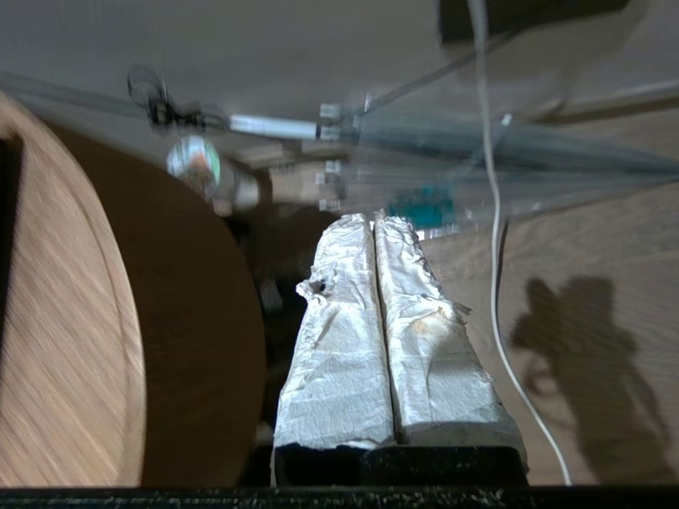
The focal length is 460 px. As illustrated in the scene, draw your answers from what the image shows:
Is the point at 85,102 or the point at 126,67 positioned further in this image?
the point at 85,102

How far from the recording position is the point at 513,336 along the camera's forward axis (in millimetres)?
742

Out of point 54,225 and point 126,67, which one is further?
point 126,67

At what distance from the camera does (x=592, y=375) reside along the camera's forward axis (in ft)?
2.333

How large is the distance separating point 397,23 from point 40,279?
1.253 ft

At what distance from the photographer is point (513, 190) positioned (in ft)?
2.192

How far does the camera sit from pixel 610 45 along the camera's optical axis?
525mm

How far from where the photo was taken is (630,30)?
1.619 ft

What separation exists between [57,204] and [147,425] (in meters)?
0.138

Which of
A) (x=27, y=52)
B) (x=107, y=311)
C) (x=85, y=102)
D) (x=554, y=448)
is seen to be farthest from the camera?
(x=554, y=448)

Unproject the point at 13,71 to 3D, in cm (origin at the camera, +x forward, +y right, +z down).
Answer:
(46.1, -34.1, -19.2)

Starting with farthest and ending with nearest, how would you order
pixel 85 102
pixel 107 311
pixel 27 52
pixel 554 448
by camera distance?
pixel 554 448 → pixel 85 102 → pixel 27 52 → pixel 107 311

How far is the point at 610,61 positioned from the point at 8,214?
2.126 ft

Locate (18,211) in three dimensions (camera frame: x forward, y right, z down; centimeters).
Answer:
(26.5, -19.2, -2.6)

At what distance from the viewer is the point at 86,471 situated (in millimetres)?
241

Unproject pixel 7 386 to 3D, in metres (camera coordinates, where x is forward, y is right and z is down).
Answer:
(0.259, -0.196, 0.078)

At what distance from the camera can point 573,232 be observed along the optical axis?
725 mm

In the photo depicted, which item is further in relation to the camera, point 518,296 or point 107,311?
point 518,296

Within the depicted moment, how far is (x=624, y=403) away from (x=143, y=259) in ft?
2.447

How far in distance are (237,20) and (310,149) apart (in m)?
0.372

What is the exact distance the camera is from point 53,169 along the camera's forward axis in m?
0.260

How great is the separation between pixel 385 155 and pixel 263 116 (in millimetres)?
175

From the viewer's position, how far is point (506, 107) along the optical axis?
0.665 m
